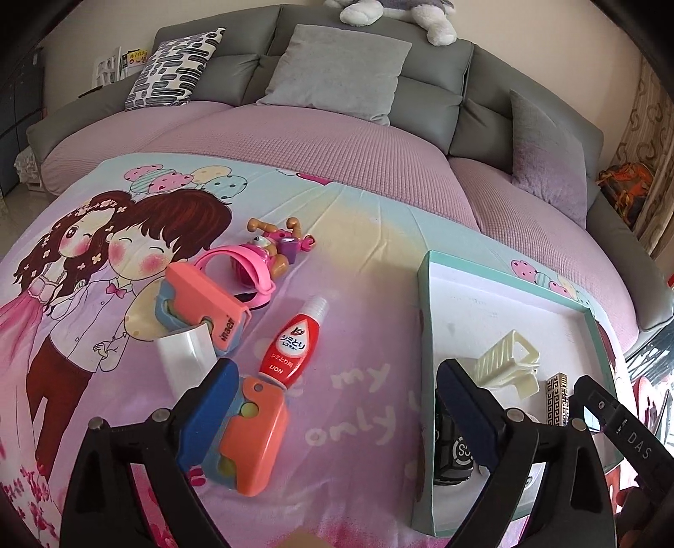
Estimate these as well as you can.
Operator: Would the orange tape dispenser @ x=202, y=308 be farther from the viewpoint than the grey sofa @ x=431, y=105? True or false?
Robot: false
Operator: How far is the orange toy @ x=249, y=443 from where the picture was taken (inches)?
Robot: 4.6
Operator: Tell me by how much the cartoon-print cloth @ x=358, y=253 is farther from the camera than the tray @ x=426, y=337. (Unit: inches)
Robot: 2.6
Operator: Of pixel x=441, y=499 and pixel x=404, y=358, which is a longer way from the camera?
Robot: pixel x=404, y=358
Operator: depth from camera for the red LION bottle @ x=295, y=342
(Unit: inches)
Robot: 6.4
